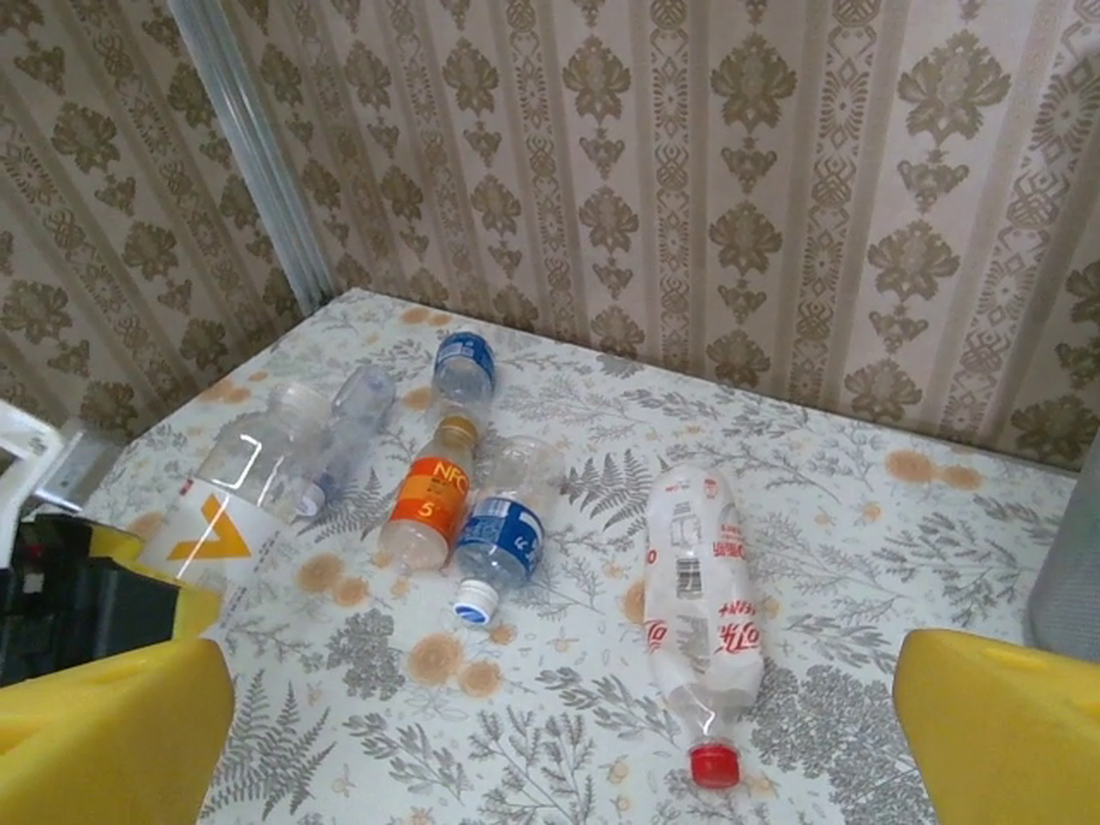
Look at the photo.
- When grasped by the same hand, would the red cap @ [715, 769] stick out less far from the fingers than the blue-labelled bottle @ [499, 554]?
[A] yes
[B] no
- A
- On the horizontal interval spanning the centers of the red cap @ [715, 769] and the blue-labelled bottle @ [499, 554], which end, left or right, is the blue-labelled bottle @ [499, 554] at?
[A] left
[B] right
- A
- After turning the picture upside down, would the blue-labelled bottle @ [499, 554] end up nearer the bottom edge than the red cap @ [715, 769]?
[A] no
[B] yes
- B
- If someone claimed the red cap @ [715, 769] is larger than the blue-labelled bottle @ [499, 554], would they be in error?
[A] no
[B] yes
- B
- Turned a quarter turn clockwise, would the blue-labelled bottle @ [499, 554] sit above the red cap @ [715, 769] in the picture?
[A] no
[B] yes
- B
